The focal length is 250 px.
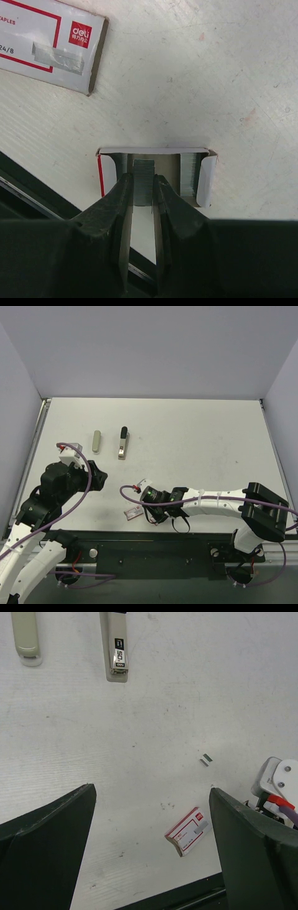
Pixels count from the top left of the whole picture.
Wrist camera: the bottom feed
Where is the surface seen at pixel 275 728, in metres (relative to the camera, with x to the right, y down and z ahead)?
(0.244, -0.062, 0.459)

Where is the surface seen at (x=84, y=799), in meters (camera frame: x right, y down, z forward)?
(-0.034, 0.020, 0.131)

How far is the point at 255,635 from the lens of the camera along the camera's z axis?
493 millimetres

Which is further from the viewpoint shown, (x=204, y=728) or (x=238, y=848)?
(x=204, y=728)

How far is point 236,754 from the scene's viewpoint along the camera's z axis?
16.53 inches

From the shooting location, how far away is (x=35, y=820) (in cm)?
9.1

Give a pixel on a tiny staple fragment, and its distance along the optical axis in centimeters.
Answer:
(205, 760), 39.9 centimeters

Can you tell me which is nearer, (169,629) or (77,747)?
(77,747)

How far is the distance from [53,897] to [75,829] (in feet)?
0.10

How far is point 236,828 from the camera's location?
93mm

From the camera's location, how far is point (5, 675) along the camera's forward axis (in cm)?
33.4

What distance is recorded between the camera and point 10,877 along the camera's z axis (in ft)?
0.23

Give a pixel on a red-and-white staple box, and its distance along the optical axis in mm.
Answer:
[188,830], 355 mm

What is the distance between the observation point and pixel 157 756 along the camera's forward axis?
376 mm

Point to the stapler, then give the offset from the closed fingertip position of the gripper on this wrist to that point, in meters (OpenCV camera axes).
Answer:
[117,650], offset (-0.046, -0.176, 0.200)

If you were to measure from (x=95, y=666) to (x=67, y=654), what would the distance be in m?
0.04

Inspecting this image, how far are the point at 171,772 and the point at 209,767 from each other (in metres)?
0.07

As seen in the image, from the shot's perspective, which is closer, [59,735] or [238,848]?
[238,848]

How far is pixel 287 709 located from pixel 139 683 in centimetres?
30.7

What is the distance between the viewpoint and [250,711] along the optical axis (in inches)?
17.69
